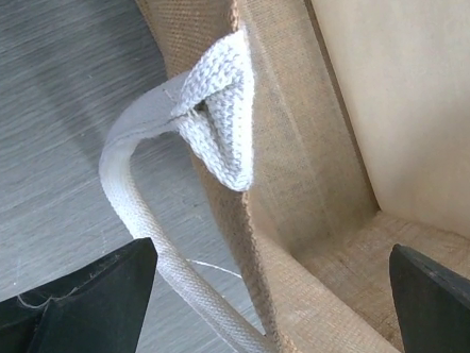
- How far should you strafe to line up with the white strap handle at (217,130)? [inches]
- left 0.4 in
